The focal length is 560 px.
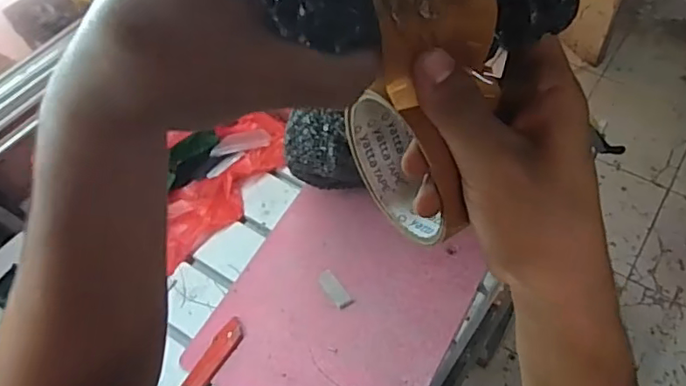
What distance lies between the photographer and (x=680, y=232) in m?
1.686

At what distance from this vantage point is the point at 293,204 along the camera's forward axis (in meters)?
0.942

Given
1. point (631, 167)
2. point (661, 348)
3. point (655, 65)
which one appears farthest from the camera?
point (655, 65)

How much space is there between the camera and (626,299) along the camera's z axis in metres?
1.584

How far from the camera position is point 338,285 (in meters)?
0.853

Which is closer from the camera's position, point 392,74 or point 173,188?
point 392,74

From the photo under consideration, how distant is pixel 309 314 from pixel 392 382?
164 mm

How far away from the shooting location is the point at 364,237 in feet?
2.916

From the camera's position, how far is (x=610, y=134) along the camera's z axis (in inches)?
77.62

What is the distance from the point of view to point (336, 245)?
89.2 cm

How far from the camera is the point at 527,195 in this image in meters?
0.224

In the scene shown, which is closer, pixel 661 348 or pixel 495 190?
pixel 495 190

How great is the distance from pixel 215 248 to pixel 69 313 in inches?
25.27

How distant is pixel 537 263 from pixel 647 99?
2.099 m

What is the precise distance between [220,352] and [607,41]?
1872 mm

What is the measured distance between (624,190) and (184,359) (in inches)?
61.52

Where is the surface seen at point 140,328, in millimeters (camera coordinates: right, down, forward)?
(-113, 78, 327)

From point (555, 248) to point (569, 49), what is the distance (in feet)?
7.167

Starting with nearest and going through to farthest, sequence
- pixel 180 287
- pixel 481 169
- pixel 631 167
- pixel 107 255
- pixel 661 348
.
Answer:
pixel 481 169 < pixel 107 255 < pixel 180 287 < pixel 661 348 < pixel 631 167

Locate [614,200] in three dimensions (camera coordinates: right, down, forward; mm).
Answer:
(911, 24, 1784)

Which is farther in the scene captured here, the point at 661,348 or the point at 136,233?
the point at 661,348

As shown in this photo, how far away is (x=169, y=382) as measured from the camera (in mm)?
791

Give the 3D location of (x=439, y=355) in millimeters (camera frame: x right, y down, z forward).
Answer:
(135, 229, 759)
